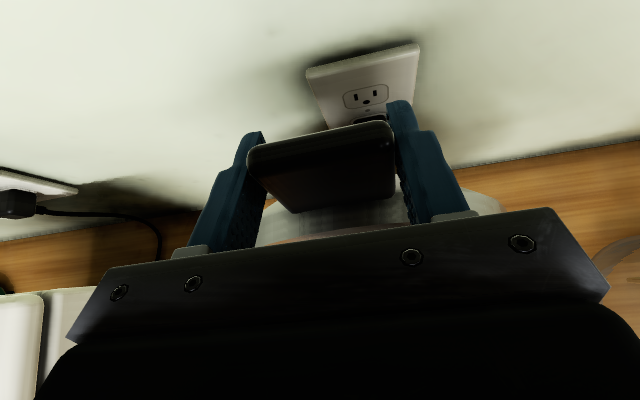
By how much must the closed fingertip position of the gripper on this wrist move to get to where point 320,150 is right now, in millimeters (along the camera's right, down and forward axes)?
(-3, 14, -37)

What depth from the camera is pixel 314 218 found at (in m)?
0.16

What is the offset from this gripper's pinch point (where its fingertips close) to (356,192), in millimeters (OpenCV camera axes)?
(15, 29, -7)

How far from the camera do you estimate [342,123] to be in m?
0.25

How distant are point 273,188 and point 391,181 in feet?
0.18

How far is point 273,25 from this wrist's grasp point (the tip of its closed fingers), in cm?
6.7

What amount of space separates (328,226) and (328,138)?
56mm

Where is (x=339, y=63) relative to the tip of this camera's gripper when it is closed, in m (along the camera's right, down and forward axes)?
(0.009, -0.051, 0.035)

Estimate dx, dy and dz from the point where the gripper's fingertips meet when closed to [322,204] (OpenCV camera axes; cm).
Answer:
(-0.2, 3.5, 0.4)

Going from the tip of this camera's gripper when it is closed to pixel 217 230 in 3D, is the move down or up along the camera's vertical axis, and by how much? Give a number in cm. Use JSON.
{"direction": "down", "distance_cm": 4.3}

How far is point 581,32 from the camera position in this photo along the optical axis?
191 millimetres

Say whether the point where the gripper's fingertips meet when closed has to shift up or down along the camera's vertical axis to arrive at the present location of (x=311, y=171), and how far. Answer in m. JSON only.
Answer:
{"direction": "down", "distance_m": 0.021}

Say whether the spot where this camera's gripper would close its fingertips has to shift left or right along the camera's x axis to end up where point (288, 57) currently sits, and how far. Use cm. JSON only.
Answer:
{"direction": "left", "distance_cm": 2.2}

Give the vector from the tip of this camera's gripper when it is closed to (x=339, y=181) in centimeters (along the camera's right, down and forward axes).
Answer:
(0.6, 2.5, -2.0)

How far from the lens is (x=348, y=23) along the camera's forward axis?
0.16 meters

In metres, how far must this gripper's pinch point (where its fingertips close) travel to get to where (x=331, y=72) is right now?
0.06

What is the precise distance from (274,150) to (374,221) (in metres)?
0.06

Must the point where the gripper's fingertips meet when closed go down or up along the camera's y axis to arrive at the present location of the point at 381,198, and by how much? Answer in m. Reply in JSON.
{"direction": "down", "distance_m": 0.032}

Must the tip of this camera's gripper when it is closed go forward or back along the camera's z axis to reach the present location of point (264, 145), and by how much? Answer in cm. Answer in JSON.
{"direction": "back", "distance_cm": 3.0}

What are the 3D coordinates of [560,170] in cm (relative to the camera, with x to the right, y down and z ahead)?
(32.8, -4.0, 41.3)
